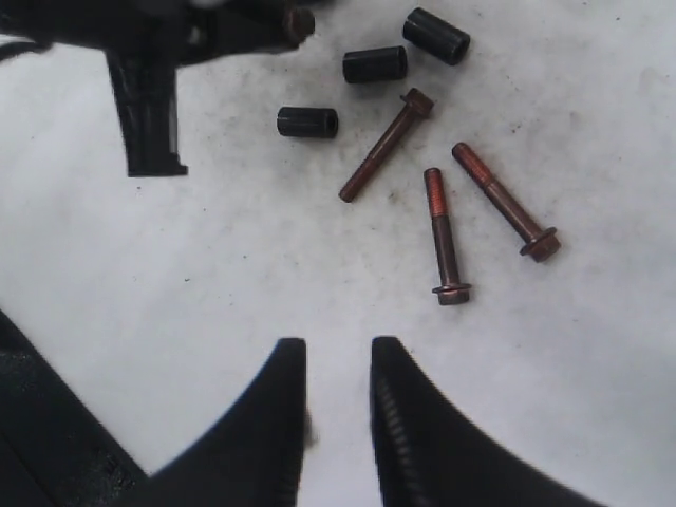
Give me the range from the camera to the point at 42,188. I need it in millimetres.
Around 407mm.
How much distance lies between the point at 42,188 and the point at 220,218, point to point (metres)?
About 0.169m, straight-line.
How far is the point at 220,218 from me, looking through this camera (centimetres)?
I'd say 34.1cm.
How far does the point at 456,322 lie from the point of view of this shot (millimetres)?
Roughly 277mm from the viewpoint.
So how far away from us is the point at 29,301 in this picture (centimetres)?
It's roughly 40.4cm from the lens.
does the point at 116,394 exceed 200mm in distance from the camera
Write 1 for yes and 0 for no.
1
